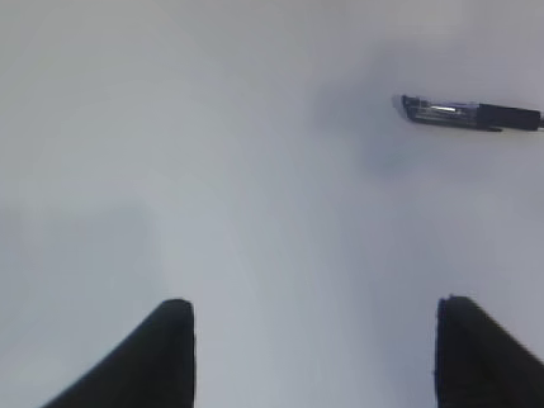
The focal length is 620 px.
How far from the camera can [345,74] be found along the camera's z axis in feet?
1.04

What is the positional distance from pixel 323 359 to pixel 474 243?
92mm

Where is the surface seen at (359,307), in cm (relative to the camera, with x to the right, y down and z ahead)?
(4.2, 5.0, 30.2)

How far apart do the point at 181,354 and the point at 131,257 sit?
0.690 feet

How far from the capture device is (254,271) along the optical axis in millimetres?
307

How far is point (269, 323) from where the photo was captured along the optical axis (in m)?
0.30

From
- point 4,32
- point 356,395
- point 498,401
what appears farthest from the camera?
point 4,32

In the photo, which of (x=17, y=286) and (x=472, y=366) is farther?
(x=17, y=286)

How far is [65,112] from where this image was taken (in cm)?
32.3

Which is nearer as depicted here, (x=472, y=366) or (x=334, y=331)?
(x=472, y=366)

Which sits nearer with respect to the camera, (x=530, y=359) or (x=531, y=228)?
(x=530, y=359)

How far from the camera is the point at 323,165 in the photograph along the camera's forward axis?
312 millimetres

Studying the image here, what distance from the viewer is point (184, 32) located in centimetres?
32.5

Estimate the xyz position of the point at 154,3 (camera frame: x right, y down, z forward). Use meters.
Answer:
(-0.062, -0.106, 0.328)

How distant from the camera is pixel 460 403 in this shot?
103 mm

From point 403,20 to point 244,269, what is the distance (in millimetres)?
152

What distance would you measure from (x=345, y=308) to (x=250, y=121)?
10.5 cm

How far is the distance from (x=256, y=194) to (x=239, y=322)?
2.47 inches

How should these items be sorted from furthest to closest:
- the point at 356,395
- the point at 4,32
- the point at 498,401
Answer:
the point at 4,32 > the point at 356,395 > the point at 498,401

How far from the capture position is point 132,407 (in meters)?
0.09

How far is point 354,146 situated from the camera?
31.2 centimetres

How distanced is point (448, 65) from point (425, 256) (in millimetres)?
99

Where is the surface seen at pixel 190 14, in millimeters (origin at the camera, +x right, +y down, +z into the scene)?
(-42, -99, 326)
